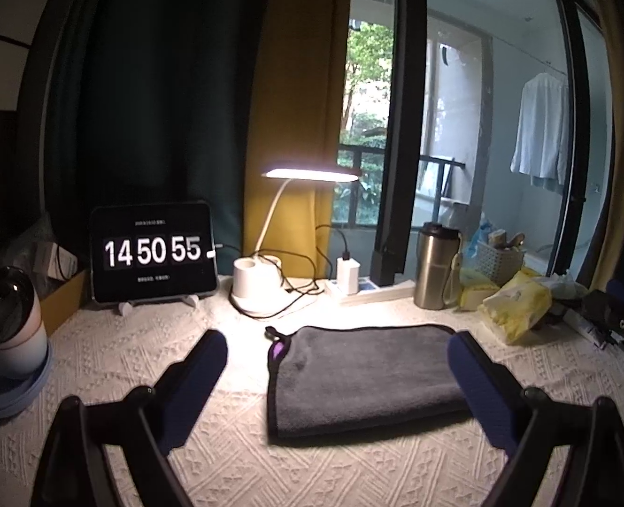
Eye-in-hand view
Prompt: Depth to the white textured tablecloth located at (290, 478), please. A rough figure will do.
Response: 202 mm

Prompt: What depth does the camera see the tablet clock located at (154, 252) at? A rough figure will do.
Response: 473 mm

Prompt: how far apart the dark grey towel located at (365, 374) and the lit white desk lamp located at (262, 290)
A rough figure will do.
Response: 250 mm

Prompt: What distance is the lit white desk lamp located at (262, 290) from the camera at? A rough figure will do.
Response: 514 mm

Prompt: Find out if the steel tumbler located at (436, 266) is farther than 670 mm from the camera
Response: no

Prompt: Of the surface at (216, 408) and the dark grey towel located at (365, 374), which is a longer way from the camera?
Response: the dark grey towel located at (365, 374)

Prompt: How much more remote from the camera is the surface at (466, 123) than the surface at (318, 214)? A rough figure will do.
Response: 1511 mm

